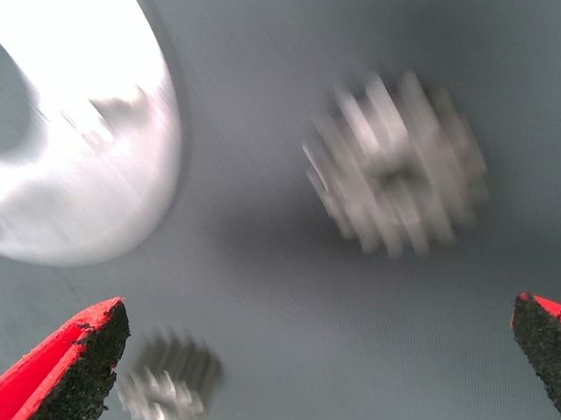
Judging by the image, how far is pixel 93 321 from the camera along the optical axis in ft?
0.273

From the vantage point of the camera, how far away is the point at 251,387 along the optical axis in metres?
0.202

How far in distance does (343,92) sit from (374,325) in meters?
0.097

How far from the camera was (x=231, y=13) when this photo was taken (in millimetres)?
106

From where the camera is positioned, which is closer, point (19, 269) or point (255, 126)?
point (255, 126)

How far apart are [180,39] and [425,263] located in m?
0.107

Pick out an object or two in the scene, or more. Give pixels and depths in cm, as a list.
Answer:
- disc (77, 179): 13.8 cm

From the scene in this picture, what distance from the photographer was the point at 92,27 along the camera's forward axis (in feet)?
0.353

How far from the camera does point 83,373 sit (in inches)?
2.94

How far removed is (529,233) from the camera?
127mm

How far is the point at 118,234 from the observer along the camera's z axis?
15.0cm

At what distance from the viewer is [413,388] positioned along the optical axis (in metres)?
0.181

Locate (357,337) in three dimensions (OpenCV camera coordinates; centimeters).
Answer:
(3.3, 5.4, 16.8)

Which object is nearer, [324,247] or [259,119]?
[259,119]

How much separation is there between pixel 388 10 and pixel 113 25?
7.2 centimetres

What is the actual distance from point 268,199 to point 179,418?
0.122 metres

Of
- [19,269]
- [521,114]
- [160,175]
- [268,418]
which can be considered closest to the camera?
[521,114]

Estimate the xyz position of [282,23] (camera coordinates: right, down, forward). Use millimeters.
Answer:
(0, -49, 105)
